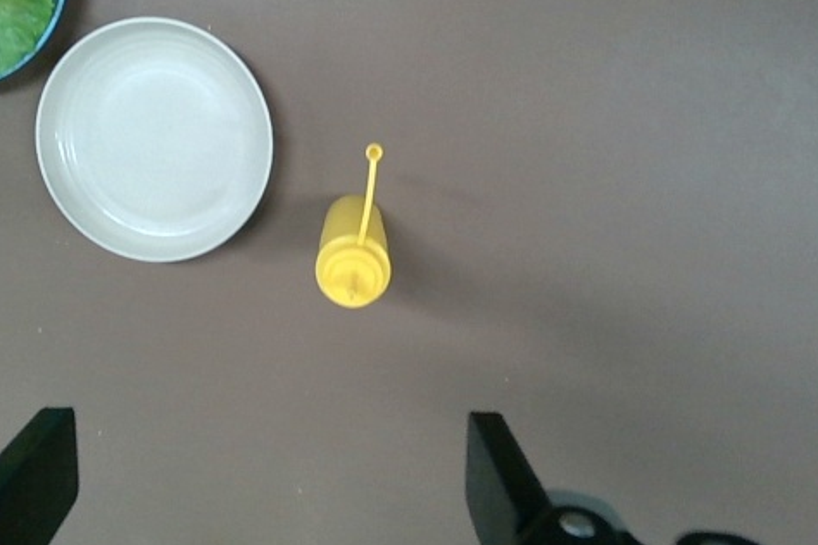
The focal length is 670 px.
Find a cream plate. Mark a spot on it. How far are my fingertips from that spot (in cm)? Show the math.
Where the fingertips would meet: pixel (278, 426), depth ~ 16.4 cm
Cream plate: pixel (154, 121), depth ~ 55.8 cm
Forward = object depth - fingertip depth = 55.8 - 16.4 = 39.4 cm
Right of the fingertips ~ -12.9 cm
Down from the fingertips ~ -11.2 cm
Distance = sqrt(forward**2 + right**2 + down**2) = sqrt(39.4**2 + (-12.9)**2 + (-11.2)**2) = 42.9 cm
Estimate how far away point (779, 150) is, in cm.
52.2
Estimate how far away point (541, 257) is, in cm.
55.3
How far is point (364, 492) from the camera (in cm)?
60.3
